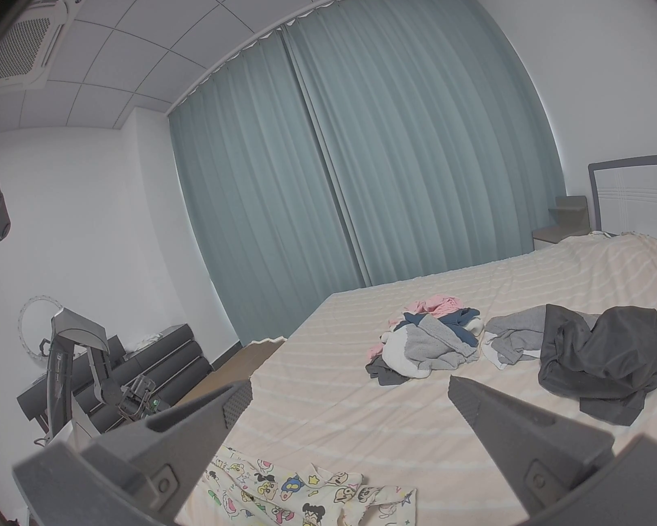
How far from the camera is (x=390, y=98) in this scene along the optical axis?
1254 mm

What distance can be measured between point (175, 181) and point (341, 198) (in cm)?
186.0

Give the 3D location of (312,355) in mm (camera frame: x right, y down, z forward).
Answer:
(-68, 379, 818)

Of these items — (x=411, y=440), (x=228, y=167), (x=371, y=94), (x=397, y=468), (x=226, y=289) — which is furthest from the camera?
(x=226, y=289)

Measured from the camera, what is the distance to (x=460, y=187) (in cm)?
125.1

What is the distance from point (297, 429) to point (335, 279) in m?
1.325

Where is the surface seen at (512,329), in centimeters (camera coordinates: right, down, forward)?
(50.1, 17.7, 43.4)

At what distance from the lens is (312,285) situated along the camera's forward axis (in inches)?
72.11

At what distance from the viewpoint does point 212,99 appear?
167.0cm

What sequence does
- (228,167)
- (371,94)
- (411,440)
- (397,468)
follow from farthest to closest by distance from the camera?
(228,167) → (371,94) → (411,440) → (397,468)

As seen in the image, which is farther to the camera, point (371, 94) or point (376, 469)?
point (371, 94)

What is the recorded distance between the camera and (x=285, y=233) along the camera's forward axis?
1784 millimetres

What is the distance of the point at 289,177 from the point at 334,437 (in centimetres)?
169.8

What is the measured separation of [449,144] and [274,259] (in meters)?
1.669

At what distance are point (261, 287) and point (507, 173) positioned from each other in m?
2.274

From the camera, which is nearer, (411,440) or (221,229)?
(411,440)

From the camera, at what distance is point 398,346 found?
0.549 meters

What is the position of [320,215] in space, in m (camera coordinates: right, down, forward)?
(-0.063, -0.371, 1.647)

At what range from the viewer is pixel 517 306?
571 mm

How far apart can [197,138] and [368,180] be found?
182.6 centimetres

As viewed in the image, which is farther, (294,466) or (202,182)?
(202,182)

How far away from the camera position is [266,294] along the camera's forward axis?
6.617 ft

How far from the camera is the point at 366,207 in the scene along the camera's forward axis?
4.907 ft
